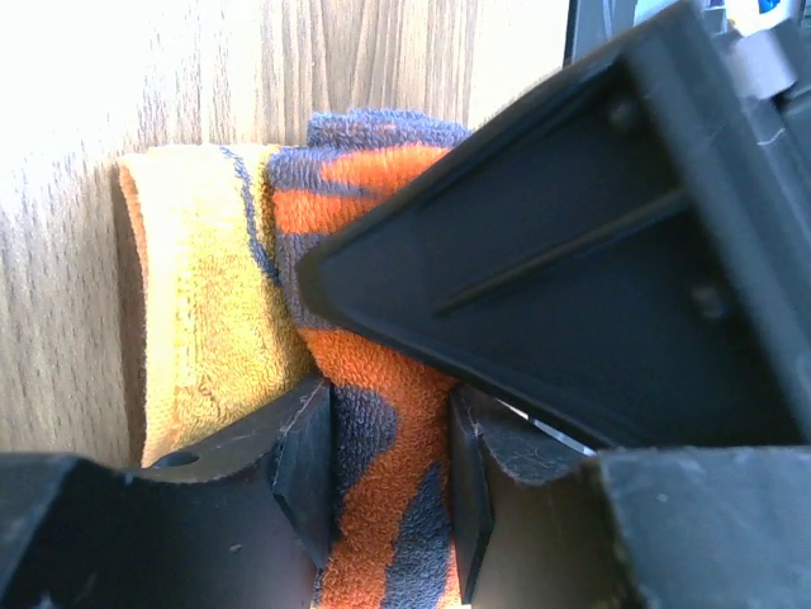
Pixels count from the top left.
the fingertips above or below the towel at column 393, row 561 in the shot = above
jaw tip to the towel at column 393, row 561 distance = 5.3 centimeters
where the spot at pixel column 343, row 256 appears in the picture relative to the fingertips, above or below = above
